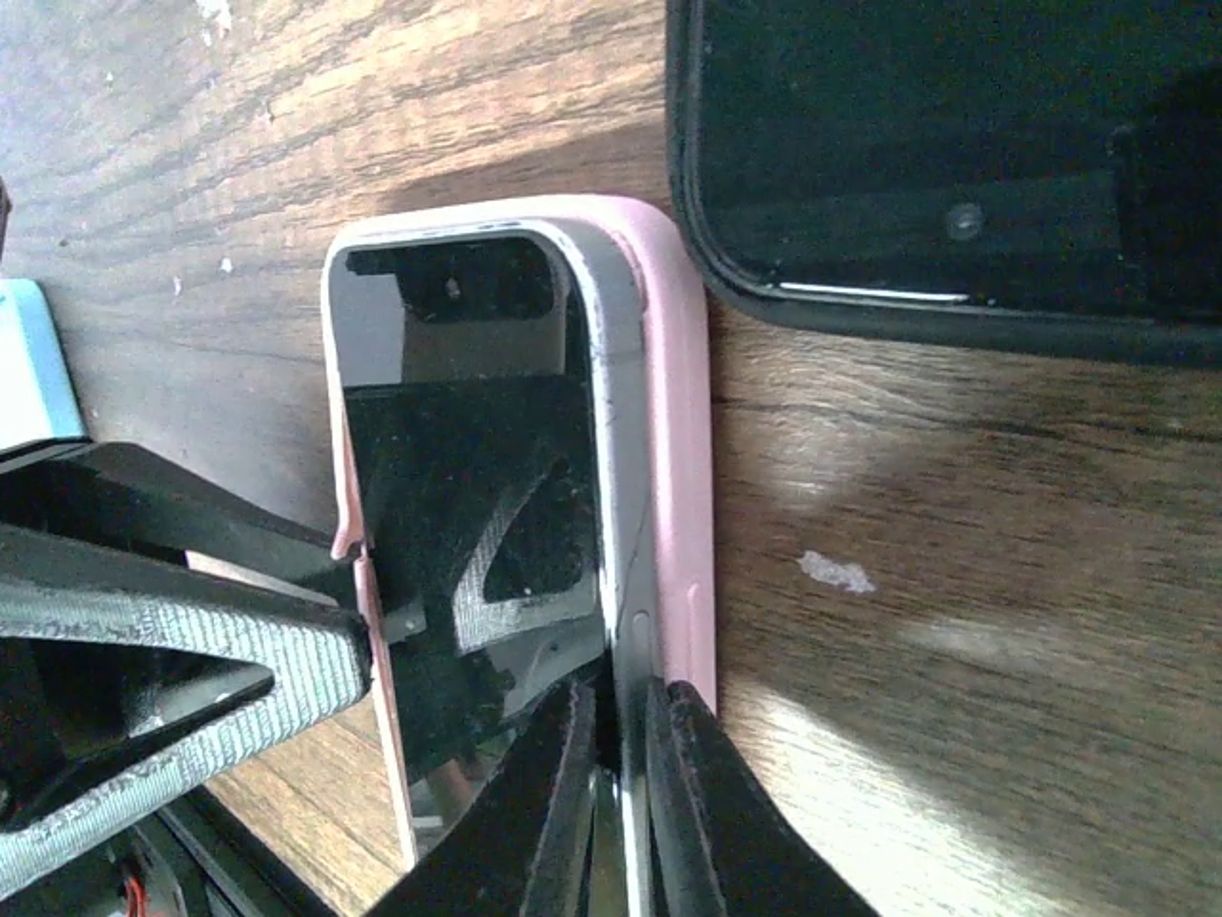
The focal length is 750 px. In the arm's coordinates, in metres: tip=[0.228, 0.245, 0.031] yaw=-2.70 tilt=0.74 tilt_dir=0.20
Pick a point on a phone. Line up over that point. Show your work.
Phone: at (520, 342)
Where the gripper would land: (619, 727)
Offset right in the picture ≈ -0.014 m
Offset up in the picture ≈ 0.048 m
Picture right, in the arm's axes = (cos(yaw), sin(yaw)) = (cos(-2.70), sin(-2.70)) = (-0.904, -0.427)
Picture up, in the arm's axes = (-sin(yaw), cos(yaw)) = (0.427, -0.904)
Move = offset right × picture right + offset up × picture up = -0.014 × (-0.904, -0.427) + 0.048 × (0.427, -0.904) = (0.033, -0.037) m
Goal = tip + move = (0.228, 0.245) + (0.033, -0.037) = (0.261, 0.208) m
Distance to move = √(0.033² + (-0.037)²) = 0.050 m
Lined up before moving (within 0.02 m)? 0.050 ≥ 0.02, so no
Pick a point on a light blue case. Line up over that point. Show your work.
Light blue case: at (41, 409)
Where the gripper would land: (619, 727)
Offset right in the picture ≈ -0.290 m
Offset up in the picture ≈ 0.001 m
Picture right, in the arm's axes = (cos(yaw), sin(yaw)) = (cos(-2.70), sin(-2.70)) = (-0.904, -0.427)
Picture up, in the arm's axes = (-sin(yaw), cos(yaw)) = (0.427, -0.904)
Move = offset right × picture right + offset up × picture up = -0.290 × (-0.904, -0.427) + 0.001 × (0.427, -0.904) = (0.263, 0.123) m
Goal = tip + move = (0.228, 0.245) + (0.263, 0.123) = (0.491, 0.368) m
Distance to move = √(0.263² + 0.123²) = 0.290 m
Lined up before moving (within 0.02 m)? 0.290 ≥ 0.02, so no
